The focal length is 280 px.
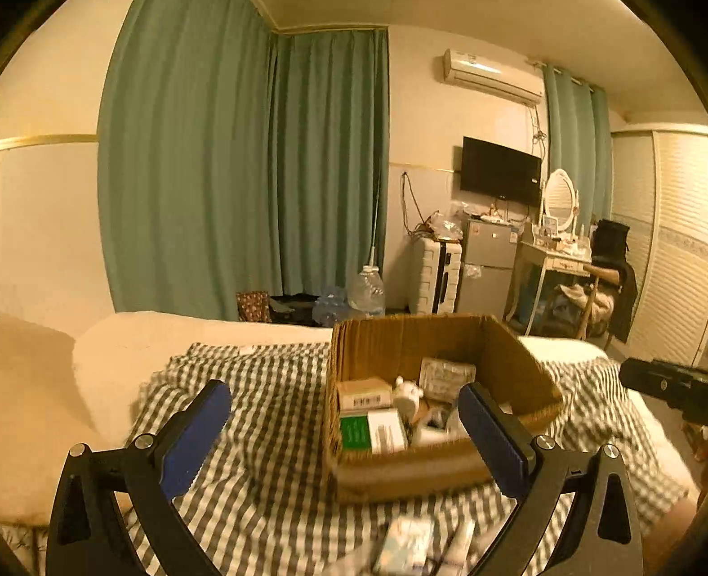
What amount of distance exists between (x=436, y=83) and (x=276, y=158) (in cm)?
142.9

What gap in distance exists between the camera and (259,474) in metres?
0.283

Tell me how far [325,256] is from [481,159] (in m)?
1.483

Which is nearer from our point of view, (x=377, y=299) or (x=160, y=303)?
(x=160, y=303)

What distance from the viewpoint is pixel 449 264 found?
1.720 metres

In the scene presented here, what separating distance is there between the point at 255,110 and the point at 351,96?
2.431 ft

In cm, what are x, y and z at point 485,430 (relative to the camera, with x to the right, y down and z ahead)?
(4.7, 4.9, 7.9)

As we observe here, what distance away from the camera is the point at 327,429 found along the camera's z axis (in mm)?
227

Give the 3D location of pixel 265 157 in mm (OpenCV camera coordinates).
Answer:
(-679, -1026, 1913)

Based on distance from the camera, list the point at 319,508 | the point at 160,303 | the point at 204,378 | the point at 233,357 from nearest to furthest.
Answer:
the point at 319,508, the point at 204,378, the point at 233,357, the point at 160,303

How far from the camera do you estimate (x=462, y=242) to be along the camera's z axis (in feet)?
5.717

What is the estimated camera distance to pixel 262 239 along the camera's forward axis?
2054mm

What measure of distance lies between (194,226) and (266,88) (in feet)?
4.559

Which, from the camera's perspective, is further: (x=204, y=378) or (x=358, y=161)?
(x=358, y=161)

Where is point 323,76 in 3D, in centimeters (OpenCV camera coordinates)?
(-22.3, -172.2, 175.0)

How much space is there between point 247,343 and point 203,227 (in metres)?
0.911

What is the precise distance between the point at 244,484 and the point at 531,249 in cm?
220.3

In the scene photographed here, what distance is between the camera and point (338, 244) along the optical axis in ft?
7.300

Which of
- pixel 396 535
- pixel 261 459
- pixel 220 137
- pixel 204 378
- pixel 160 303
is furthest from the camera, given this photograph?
pixel 220 137

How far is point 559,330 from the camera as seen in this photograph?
4.804ft

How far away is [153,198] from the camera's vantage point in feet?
2.650

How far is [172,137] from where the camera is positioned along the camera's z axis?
0.834m

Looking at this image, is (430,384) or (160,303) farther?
(160,303)
